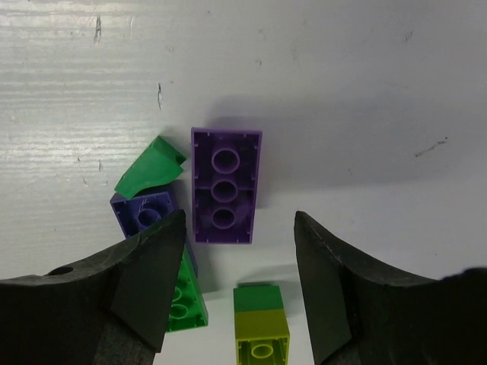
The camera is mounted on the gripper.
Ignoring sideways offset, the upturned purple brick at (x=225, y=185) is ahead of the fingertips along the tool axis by 1.3 cm.
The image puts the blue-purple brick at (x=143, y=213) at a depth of 16.2 cm.
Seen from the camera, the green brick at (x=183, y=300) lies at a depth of 18.1 cm.
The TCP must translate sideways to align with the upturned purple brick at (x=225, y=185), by 0.7 cm to the left.
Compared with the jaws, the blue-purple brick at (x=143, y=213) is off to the left.
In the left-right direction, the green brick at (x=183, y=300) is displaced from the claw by 3.5 cm to the left.
